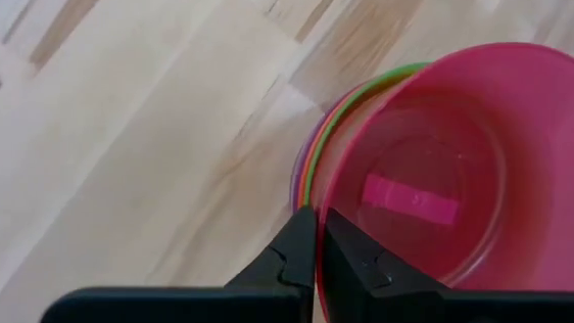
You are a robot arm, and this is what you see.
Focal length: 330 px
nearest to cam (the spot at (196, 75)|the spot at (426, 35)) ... spot at (196, 75)
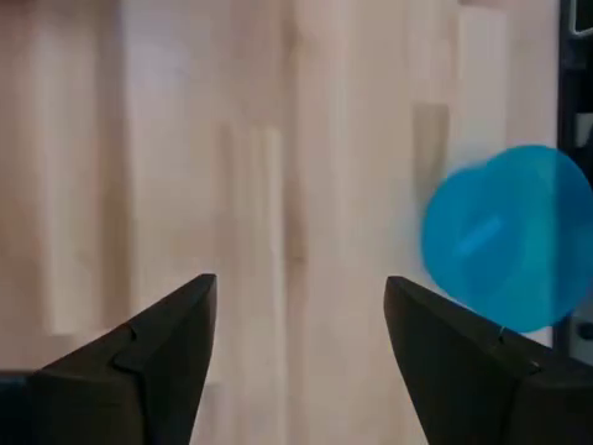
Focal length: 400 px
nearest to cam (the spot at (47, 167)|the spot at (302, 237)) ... spot at (47, 167)
